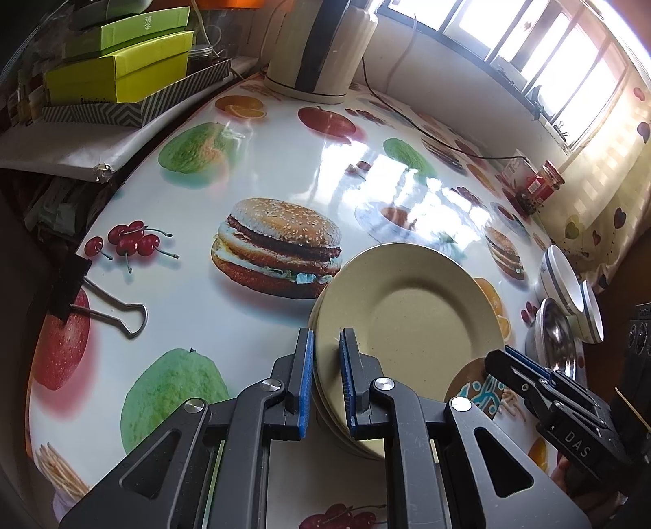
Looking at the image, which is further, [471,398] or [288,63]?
[288,63]

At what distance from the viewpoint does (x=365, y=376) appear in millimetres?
84

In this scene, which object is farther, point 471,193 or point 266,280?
point 471,193

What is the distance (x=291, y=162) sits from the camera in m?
0.229

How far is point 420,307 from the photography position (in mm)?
159

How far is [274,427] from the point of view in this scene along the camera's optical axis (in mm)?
65

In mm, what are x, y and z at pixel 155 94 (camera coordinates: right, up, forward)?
(-200, 212, 187)

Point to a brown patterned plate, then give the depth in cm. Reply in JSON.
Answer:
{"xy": [472, 386], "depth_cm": 13.7}

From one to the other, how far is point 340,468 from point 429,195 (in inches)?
11.69

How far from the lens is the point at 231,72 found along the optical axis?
1.119 ft

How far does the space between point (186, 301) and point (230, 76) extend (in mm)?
444

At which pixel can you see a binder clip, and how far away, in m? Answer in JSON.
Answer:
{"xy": [118, 318], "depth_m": 0.118}

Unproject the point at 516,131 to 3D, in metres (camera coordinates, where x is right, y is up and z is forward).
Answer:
(0.543, 0.399, 0.460)

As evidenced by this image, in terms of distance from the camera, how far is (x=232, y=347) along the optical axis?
0.449 feet

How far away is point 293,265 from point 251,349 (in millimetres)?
66

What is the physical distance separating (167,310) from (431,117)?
2.221 ft

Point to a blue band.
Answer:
(553, 277)

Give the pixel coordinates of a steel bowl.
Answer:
(555, 337)

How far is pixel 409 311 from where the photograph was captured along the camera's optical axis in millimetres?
155

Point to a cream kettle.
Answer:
(317, 49)

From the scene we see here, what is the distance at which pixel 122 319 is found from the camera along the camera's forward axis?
119mm

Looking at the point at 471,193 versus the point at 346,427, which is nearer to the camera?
the point at 346,427
